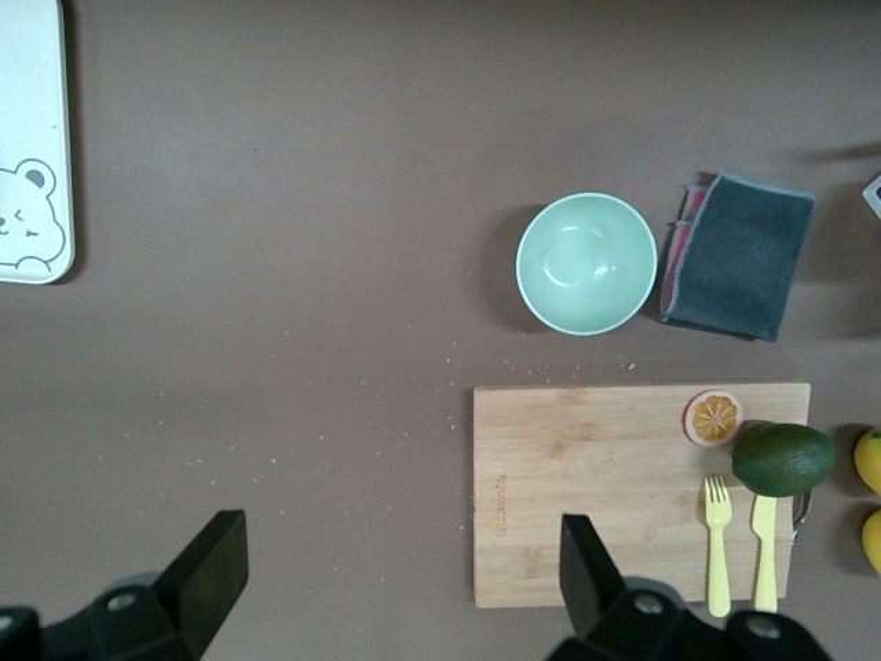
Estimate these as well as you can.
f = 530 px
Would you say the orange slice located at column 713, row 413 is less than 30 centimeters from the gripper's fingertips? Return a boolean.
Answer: False
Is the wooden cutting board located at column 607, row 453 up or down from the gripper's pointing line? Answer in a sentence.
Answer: In the gripper's frame, pointing straight at the wooden cutting board located at column 607, row 453 requires the gripper to move down.
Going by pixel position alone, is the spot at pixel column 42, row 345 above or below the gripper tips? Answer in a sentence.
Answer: The spot at pixel column 42, row 345 appears above the gripper tips in the picture.
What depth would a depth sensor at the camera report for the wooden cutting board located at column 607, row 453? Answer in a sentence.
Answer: The wooden cutting board located at column 607, row 453 lies at roughly 52.1 centimeters from the camera.
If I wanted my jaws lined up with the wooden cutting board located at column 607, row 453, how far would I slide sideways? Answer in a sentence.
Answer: I need to move sideways to line up with the wooden cutting board located at column 607, row 453, and the move is 17.5 centimeters right.
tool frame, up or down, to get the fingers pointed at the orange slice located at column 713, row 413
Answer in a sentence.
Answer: To aim directly at the orange slice located at column 713, row 413, the end effector must shift, in its own frame, down.
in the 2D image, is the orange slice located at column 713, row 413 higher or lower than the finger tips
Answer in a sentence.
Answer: The orange slice located at column 713, row 413 is higher in the 2D image.
